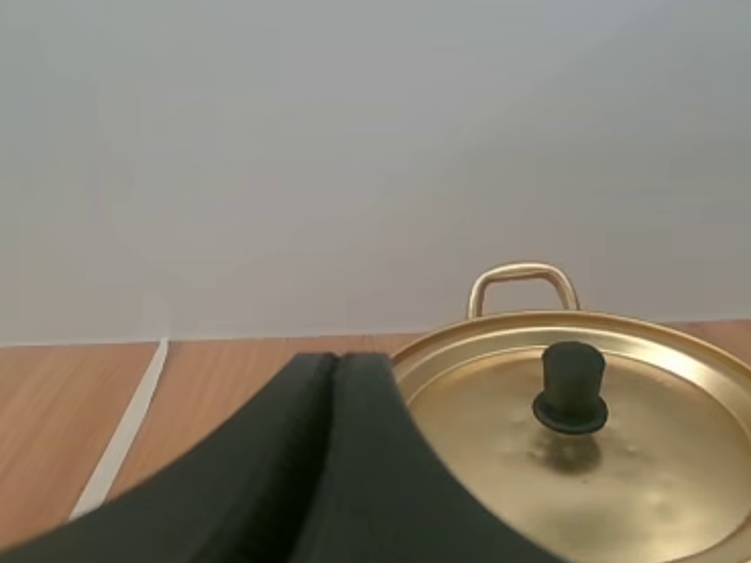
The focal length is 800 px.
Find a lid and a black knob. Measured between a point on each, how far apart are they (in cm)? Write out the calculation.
Lid: at (676, 470), depth ≈ 27.3 cm
Black knob: at (570, 409), depth ≈ 29.0 cm
Offset across the image ≈ 3.7 cm
Depth offset = 29.0 - 27.3 = 1.7 cm
Straight-line distance = sqrt(offset across the image^2 + depth offset^2) = sqrt(3.7^2 + 1.7^2) = 4.1 cm
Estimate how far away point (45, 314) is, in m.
0.507
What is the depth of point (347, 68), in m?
0.455
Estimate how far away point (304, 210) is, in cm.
48.6
